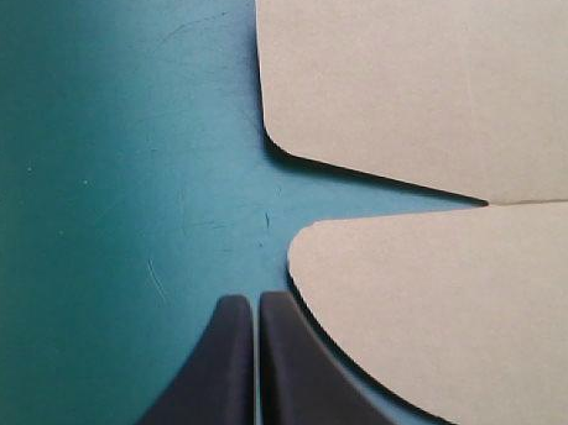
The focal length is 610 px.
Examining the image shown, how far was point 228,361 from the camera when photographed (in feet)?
0.30

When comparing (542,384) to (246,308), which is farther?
(542,384)

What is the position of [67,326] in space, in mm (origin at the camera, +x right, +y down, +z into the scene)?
(-83, 44, 235)

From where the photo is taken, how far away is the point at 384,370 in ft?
0.78

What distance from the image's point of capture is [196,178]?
26.5cm

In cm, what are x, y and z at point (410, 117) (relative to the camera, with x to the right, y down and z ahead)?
(5.8, -4.4, 28.5)

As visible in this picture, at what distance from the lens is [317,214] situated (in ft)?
0.86

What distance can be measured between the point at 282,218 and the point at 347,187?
0.03 metres

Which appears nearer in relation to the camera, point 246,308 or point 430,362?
point 246,308

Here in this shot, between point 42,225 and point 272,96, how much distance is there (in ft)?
0.39

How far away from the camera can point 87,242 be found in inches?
9.84

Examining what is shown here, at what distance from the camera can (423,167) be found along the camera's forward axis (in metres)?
0.28

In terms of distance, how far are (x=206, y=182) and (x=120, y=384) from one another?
0.293ft

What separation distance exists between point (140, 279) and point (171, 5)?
147 mm

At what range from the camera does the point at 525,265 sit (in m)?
0.26

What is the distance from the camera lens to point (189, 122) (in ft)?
0.91

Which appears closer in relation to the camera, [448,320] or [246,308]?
[246,308]

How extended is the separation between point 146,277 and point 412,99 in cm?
14.7

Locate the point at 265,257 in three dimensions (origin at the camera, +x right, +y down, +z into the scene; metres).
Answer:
(-0.008, 0.019, 0.252)

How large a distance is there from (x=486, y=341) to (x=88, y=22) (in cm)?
23.3

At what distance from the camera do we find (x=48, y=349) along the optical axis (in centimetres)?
23.1
